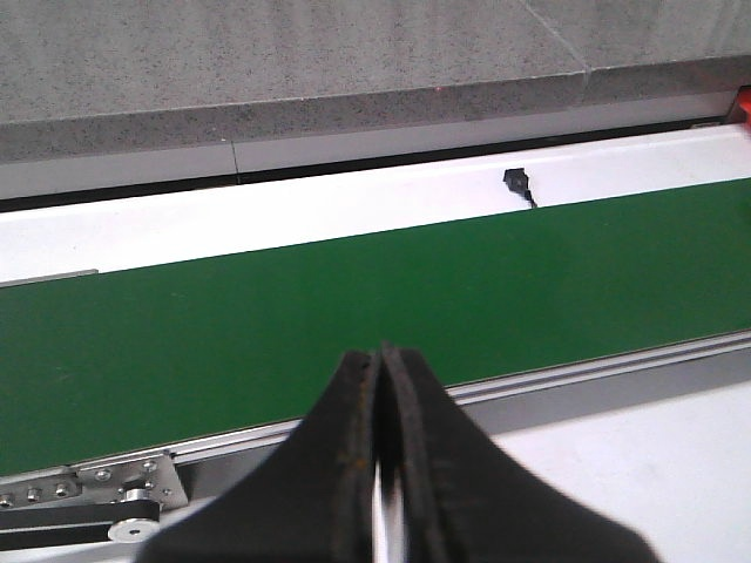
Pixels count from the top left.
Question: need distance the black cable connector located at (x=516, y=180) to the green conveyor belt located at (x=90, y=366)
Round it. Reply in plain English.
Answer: Straight-line distance, the black cable connector located at (x=516, y=180) to the green conveyor belt located at (x=90, y=366): 44 centimeters.

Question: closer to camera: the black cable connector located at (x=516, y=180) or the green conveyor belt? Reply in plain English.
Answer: For the black cable connector located at (x=516, y=180) versus the green conveyor belt, closer to the camera is the green conveyor belt.

